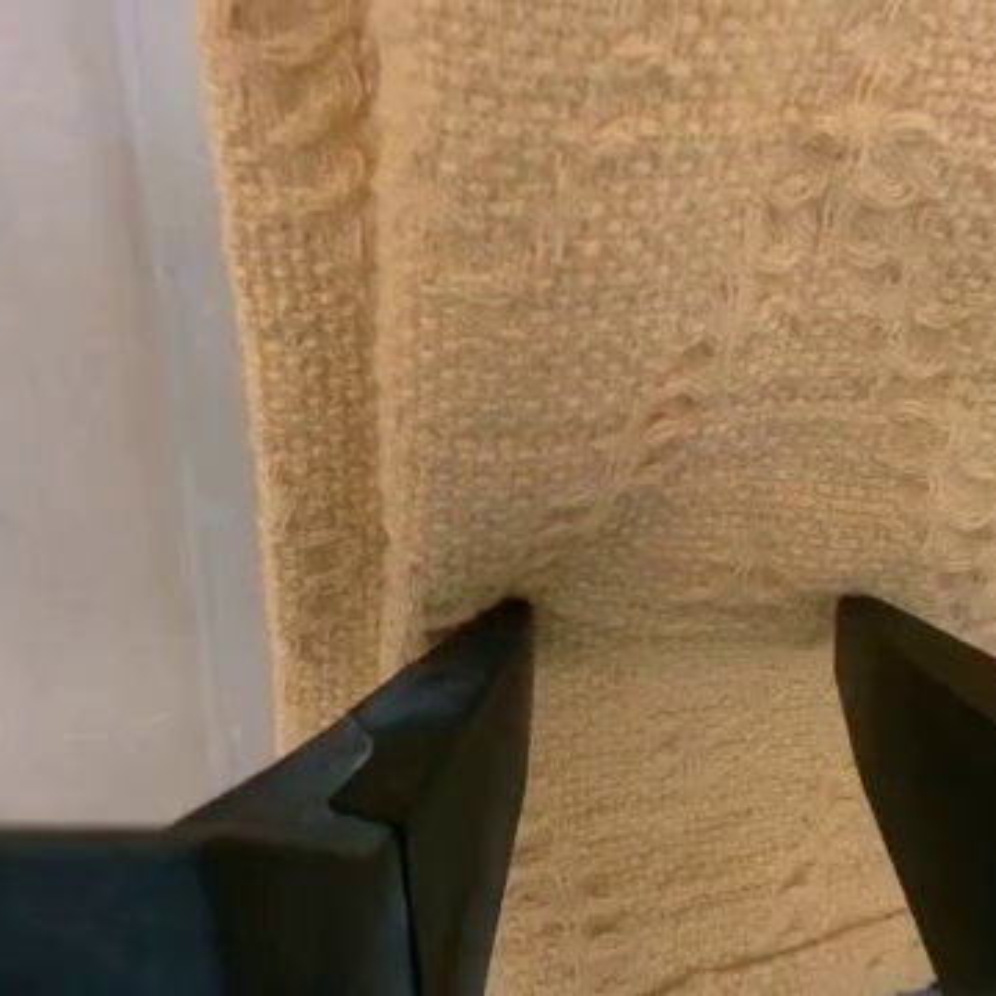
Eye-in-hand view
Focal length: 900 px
For the hem located at <308, 416> to come late in a sideways sweep across the picture, which side should the sweep start on, right or left?
1) left 2) right
2) right
Pulling the hem located at <308, 416> to centre it in the picture: is the leading edge its left or right side?
1) right 2) left
1) right
